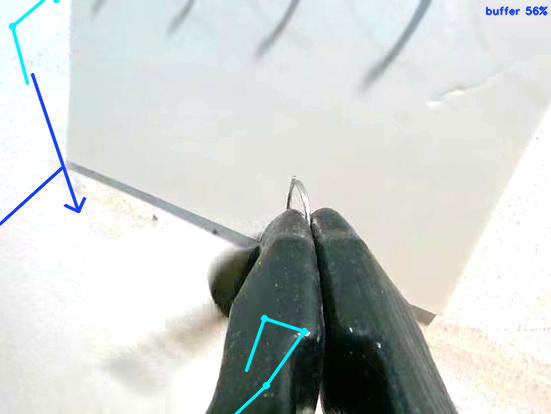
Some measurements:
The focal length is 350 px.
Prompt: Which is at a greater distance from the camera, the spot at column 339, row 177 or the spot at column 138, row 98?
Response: the spot at column 138, row 98

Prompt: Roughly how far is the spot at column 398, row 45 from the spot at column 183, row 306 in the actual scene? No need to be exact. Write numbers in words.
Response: twenty-one centimetres

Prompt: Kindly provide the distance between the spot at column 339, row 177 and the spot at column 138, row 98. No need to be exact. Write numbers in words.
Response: thirteen centimetres

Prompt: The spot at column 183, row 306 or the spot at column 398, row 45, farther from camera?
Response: the spot at column 183, row 306

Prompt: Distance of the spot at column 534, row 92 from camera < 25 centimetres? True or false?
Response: true

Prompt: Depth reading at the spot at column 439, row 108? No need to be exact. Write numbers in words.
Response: sixteen centimetres

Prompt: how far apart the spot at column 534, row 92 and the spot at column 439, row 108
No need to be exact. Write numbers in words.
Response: four centimetres

